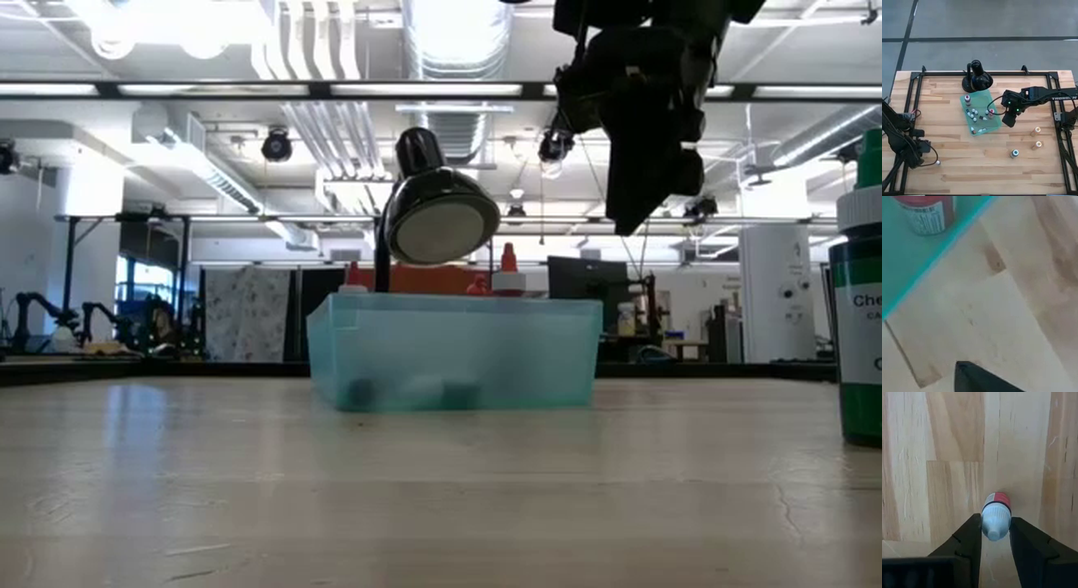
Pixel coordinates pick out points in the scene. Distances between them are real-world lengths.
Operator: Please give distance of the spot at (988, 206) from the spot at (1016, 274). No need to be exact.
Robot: Somewhere around 5 cm.
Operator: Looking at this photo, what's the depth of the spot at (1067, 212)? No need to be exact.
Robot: It's about 24 cm away.
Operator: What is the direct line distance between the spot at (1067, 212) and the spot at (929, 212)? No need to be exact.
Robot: The distance is about 10 cm.
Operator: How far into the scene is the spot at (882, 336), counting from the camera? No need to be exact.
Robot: Close to 23 cm.
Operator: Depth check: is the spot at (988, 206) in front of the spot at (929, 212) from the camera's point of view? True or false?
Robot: false
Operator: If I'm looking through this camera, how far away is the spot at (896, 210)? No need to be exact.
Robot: Maybe 23 cm.
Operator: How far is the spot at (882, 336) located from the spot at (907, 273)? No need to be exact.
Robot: About 5 cm, straight-line.
